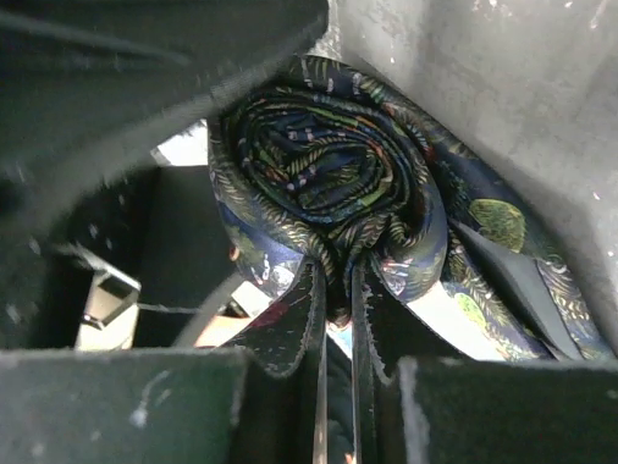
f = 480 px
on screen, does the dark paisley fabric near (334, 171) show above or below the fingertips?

Above.

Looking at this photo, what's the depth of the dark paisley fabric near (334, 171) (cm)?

About 13.3 centimeters.

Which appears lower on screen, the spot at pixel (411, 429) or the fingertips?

The spot at pixel (411, 429).

